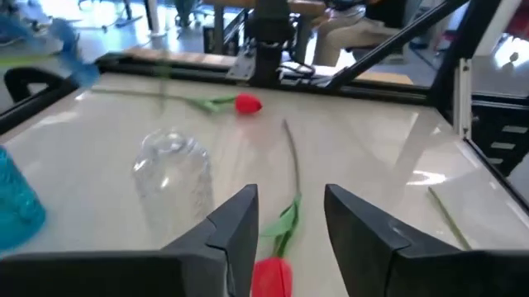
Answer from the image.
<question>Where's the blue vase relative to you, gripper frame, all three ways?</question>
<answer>left: 23.7cm / down: 8.3cm / forward: 11.3cm</answer>
